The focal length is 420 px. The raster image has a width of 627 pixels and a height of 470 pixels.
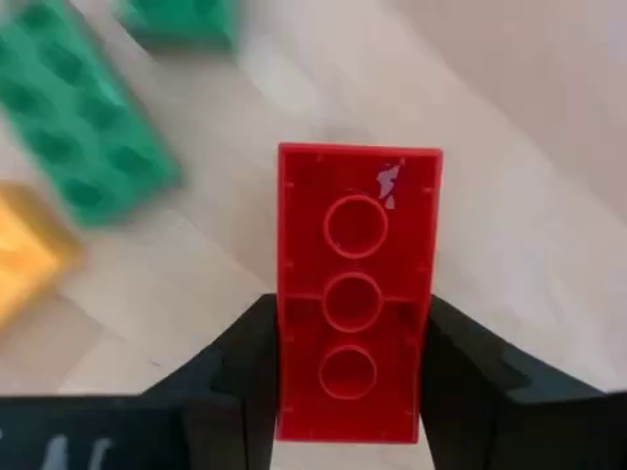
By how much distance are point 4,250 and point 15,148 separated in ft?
0.125

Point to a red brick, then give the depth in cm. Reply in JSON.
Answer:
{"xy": [358, 290], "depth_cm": 8.6}

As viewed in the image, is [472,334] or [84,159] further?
[84,159]

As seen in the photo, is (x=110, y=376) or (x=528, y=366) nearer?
(x=528, y=366)

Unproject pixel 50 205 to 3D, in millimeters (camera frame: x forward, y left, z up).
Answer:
(136, 87, 10)

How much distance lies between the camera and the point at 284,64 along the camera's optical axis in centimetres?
13.7

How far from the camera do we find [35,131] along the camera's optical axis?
0.115 m

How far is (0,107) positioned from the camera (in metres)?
0.113

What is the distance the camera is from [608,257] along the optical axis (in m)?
0.146

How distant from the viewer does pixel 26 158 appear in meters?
0.135

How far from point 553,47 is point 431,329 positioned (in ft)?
0.367

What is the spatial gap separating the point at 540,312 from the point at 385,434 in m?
0.084

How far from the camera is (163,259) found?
140 mm

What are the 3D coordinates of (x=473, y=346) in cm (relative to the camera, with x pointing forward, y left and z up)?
(7.5, -2.8, -1.9)

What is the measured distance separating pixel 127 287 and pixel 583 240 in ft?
0.505

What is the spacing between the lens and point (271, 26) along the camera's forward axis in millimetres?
136

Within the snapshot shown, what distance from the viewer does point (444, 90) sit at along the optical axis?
140 millimetres

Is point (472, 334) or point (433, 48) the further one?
point (433, 48)
